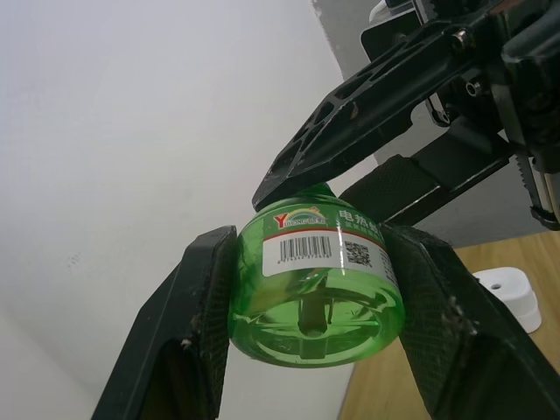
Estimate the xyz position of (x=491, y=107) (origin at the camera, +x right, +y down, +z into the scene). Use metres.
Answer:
(0.063, -0.030, 0.099)

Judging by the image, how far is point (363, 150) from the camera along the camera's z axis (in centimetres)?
9.0

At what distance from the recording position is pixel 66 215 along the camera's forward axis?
17.7 centimetres

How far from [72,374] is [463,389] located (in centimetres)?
16.4

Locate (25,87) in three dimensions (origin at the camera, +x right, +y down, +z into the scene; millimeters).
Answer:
(-129, -63, 178)

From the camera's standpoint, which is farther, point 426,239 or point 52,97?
point 52,97

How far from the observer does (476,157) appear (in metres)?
0.108

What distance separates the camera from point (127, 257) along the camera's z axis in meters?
0.198

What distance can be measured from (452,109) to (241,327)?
10.0cm

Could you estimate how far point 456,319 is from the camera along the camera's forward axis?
6.1 cm

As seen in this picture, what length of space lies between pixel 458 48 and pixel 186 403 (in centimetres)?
10.1

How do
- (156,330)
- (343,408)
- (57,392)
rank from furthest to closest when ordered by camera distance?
(343,408) → (57,392) → (156,330)

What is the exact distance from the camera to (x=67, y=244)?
0.174m

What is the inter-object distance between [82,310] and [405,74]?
0.174m

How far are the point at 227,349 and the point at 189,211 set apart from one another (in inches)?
7.04

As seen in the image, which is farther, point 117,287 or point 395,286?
point 117,287

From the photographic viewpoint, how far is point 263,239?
0.258 feet

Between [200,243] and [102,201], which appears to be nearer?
[200,243]

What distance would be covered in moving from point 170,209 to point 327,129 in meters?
0.167

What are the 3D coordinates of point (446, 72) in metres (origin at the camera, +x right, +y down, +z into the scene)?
(0.044, -0.035, 0.088)

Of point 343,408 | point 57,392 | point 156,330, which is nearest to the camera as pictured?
point 156,330

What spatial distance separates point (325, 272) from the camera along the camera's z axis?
0.069 m

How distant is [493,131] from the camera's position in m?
0.106
